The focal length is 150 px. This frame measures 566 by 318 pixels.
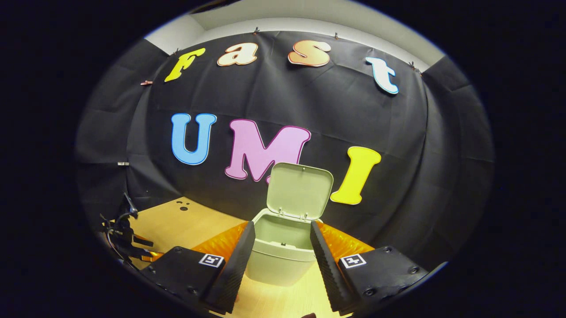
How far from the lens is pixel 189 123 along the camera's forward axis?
23.14 inches

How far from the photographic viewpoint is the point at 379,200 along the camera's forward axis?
0.56 meters

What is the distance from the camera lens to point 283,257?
275 mm

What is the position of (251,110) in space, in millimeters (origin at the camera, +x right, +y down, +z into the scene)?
(-139, -262, 564)

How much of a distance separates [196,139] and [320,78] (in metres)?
0.66

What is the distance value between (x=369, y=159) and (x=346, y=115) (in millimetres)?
229

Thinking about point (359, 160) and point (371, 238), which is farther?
point (371, 238)

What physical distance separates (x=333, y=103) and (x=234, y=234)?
1.922 ft

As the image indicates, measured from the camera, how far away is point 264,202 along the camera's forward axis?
2.191ft

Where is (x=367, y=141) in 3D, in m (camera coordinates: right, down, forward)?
(0.348, -0.104, 0.510)

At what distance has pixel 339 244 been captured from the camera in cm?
9.1

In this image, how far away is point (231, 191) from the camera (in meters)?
0.69

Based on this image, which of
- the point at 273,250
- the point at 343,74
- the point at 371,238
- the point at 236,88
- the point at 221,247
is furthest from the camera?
the point at 371,238

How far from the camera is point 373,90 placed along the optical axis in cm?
44.9

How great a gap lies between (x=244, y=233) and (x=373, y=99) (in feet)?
2.22

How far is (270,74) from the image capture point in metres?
0.51

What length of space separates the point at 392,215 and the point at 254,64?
44.22 inches

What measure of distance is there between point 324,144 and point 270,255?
18.96 inches

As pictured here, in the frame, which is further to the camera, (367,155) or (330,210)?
(330,210)

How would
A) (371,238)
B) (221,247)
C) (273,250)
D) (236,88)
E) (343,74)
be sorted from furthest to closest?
(371,238), (236,88), (343,74), (273,250), (221,247)

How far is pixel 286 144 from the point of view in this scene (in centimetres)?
57.2

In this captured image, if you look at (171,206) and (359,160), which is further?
(171,206)

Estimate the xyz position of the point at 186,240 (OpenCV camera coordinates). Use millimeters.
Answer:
(-447, 397, 441)
